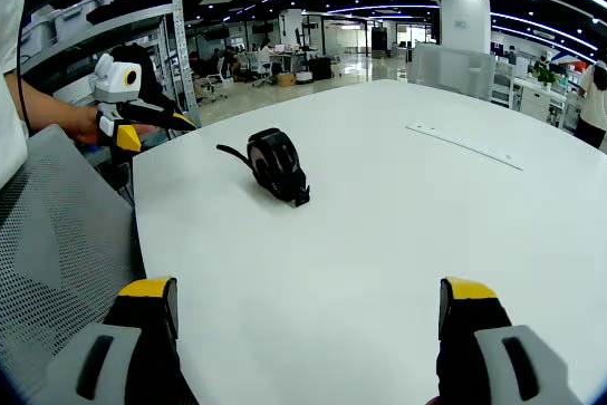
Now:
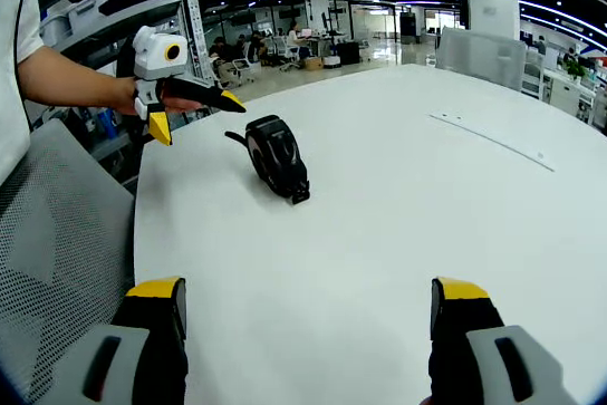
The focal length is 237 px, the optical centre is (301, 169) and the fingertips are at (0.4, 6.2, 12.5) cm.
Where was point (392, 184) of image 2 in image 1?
[381, 186]
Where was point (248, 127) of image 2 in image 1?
[251, 139]
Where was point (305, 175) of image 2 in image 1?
[304, 181]
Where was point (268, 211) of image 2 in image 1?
[271, 215]
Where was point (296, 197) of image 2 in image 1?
[298, 200]
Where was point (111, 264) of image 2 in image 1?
[117, 270]
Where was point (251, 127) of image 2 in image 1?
[255, 139]
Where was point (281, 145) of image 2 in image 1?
[285, 154]
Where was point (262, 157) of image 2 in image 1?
[267, 166]
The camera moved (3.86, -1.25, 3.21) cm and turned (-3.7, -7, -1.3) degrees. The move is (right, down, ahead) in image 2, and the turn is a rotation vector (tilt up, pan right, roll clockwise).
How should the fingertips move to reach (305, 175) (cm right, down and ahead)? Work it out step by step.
Same point in image 1: (304, 181)
Lens distortion: small
With the camera's turn undone = (304, 181) rotated by (3.7, 7, 1.3) degrees = (333, 166)
Shift in x = 333 - 305 = 28 px
Pixels from centre = 333 - 301 = 32 px
Depth = (focal length × move right - pixels from centre × move ahead) / shift = (237 × 3.86 - 32 × 3.21) / 28 = (914.82 - 102.72) / 28 = 812.1 / 28 = 29.0 cm
Right of the camera = (x - centre x) × depth / focal length = (305 - 301) × 29.0 / 237 = 0.5 cm
Down from the camera = (y - centre y) × depth / focal length = (175 - 169) × 29.0 / 237 = 0.7 cm
Offset = (right, down, depth) - fingertips = (0.5, 0.7, 29.0) - (0.4, 6.2, 12.5) = (0.1, -5.5, 16.5) cm
Between the fingers? no
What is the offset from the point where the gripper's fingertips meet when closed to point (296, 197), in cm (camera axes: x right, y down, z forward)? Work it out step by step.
Same point in image 1: (298, 200)
Lens distortion: small
With the camera's turn undone = (298, 200) rotated by (3.7, 7, 1.3) degrees = (326, 185)
Shift in x = 326 - 296 = 30 px
Pixels from centre = 326 - 301 = 25 px
Depth = (focal length × move right - pixels from centre × move ahead) / shift = (237 × 3.86 - 25 × 3.21) / 30 = (914.82 - 80.25) / 30 = 834.57 / 30 = 27.8 cm
Right of the camera = (x - centre x) × depth / focal length = (296 - 301) × 27.8 / 237 = -0.6 cm
Down from the camera = (y - centre y) × depth / focal length = (197 - 169) × 27.8 / 237 = 3.3 cm
Offset = (right, down, depth) - fingertips = (-0.6, 3.3, 27.8) - (0.4, 6.2, 12.5) = (-1.0, -2.9, 15.3) cm
Between the fingers? no
